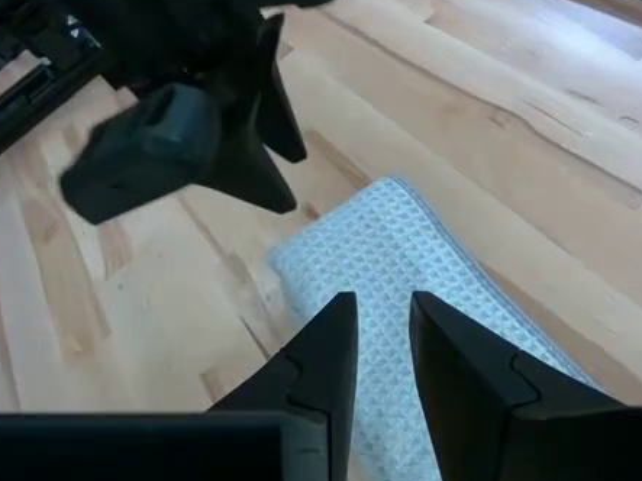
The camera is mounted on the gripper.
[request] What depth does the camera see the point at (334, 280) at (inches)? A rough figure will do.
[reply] 12 inches, roughly.
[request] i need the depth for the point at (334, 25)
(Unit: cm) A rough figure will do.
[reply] 44 centimeters.
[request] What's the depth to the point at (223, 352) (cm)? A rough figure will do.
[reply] Close to 32 centimeters.
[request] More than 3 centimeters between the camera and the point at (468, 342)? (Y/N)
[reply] Y
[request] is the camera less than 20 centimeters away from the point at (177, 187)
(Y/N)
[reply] Y
